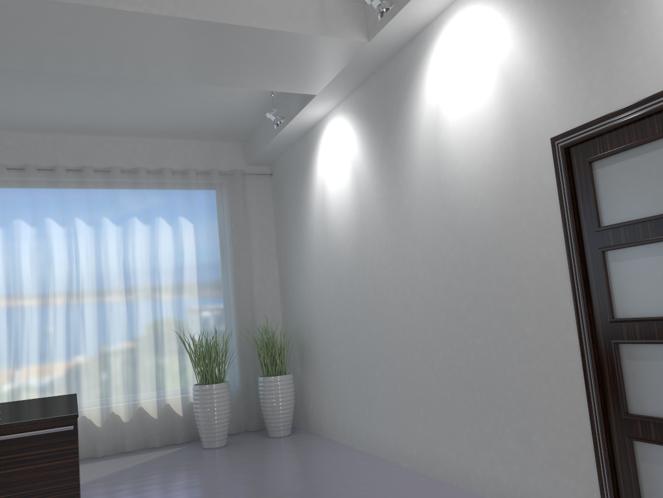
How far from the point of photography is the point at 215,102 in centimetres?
587

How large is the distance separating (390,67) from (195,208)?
3.17 meters

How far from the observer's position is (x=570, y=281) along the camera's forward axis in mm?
2969

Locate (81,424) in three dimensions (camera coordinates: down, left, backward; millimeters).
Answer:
(1828, 2612, -5994)

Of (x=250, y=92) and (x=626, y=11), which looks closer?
(x=626, y=11)

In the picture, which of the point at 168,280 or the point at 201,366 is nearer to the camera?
the point at 201,366

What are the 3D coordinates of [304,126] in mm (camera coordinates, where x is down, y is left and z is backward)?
(-1264, 278, -5947)

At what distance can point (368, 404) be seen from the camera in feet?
16.6

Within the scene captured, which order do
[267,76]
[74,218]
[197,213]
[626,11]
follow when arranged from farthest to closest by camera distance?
[197,213]
[74,218]
[267,76]
[626,11]

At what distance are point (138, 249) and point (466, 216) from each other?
4093mm

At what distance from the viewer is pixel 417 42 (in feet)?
13.7

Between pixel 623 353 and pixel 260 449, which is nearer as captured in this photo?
pixel 623 353

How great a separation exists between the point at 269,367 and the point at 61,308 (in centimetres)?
228

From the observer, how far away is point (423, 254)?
4.21 metres

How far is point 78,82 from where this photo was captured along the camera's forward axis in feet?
16.8

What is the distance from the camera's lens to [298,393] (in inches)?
262

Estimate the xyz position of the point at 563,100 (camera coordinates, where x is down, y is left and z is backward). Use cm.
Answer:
(-77, -121, -299)

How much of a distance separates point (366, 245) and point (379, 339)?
0.82 meters

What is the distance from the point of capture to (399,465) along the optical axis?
15.1 feet

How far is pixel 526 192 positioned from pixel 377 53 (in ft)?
6.02

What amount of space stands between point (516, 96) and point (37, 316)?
5110 millimetres

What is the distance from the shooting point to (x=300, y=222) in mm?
6410

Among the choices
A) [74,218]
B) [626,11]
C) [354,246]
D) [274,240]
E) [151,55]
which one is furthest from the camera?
[274,240]
